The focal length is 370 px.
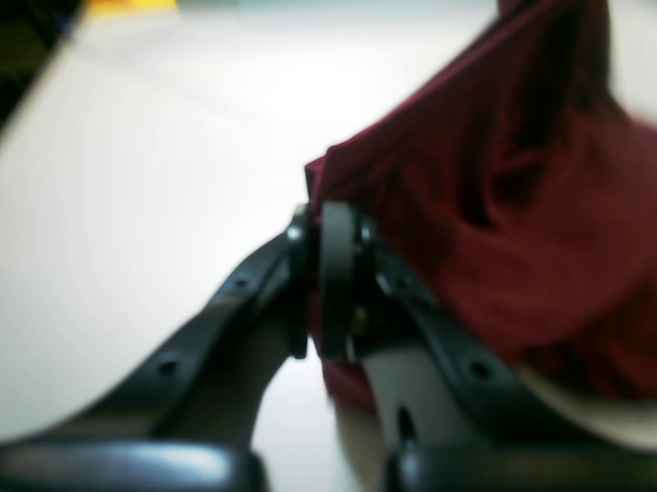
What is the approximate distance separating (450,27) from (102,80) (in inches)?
19.98

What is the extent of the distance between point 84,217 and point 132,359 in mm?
179

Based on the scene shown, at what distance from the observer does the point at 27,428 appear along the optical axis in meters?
0.257

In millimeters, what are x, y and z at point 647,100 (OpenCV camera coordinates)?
(347, -158, 406)

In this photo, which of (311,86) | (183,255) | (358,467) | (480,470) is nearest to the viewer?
(480,470)

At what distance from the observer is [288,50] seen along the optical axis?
1.755 ft

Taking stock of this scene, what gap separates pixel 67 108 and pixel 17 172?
12.7cm

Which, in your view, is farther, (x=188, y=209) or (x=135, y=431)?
(x=188, y=209)

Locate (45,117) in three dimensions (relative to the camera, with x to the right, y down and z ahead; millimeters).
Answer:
(-380, -172, 490)

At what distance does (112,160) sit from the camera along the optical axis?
0.425 meters

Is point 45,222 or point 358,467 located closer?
point 358,467

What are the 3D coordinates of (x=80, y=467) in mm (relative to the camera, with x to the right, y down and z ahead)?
(-26, 23, 38)

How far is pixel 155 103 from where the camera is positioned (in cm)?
48.6

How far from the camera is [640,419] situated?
8.51 inches

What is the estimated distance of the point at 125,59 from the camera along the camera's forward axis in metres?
0.565

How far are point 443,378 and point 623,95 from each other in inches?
19.92

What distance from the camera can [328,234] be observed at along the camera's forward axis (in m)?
0.103

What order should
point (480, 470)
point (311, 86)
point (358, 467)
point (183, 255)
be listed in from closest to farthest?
1. point (480, 470)
2. point (358, 467)
3. point (183, 255)
4. point (311, 86)

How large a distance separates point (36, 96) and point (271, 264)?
0.632 m

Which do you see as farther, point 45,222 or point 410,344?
point 45,222

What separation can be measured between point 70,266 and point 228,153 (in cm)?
19.2

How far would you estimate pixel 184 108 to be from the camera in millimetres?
473

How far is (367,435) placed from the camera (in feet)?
0.775
